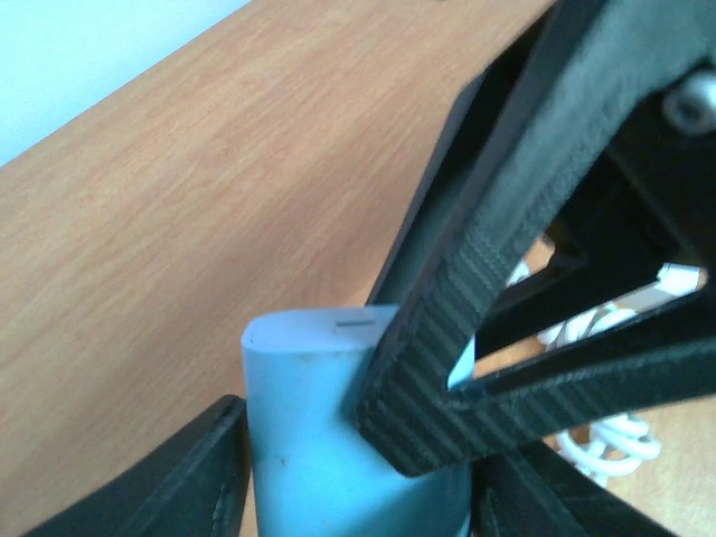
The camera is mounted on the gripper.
How far is the plug @ x=297, y=449 from where the picture was taken? A rough figure will do. Answer in a sentence. -> It's 3 inches away.
How far is the surface at x=640, y=324 from where the picture was taken? A rough figure will do. Answer in a sentence. -> It's 3 inches away.
How far is the surface at x=190, y=235 from where the picture was taken? A rough figure will do. Answer in a sentence. -> It's 14 inches away.
How far is the surface at x=526, y=311 from where the picture was taken? A rough figure will do. Answer in a sentence. -> It's 4 inches away.
How far is the surface at x=198, y=421 from where the picture was taken? A rough figure will do. Answer in a sentence. -> It's 3 inches away.
How far is the surface at x=674, y=275 from where the picture was taken? A rough figure will do. Answer in a sentence. -> It's 11 inches away.
So how far away from us is the surface at x=691, y=490 in this picture? A rough figure will do. Answer in a sentence. -> That's 10 inches.
